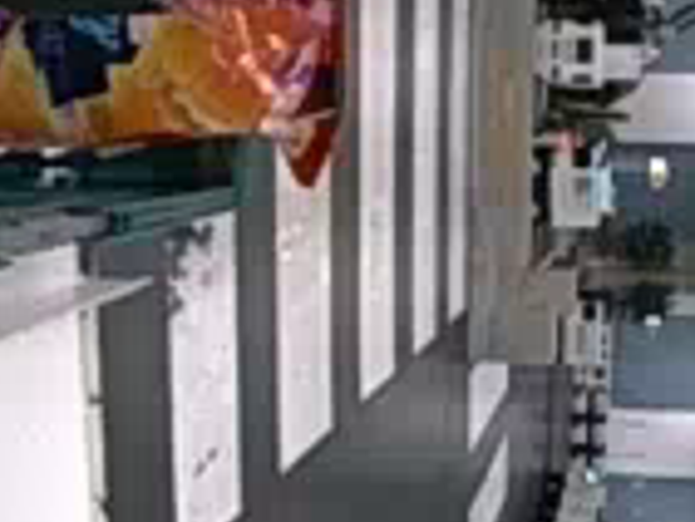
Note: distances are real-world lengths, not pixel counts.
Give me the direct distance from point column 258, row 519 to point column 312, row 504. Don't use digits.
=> fifty-five centimetres
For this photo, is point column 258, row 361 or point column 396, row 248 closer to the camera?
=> point column 258, row 361
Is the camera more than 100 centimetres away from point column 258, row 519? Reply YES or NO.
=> YES
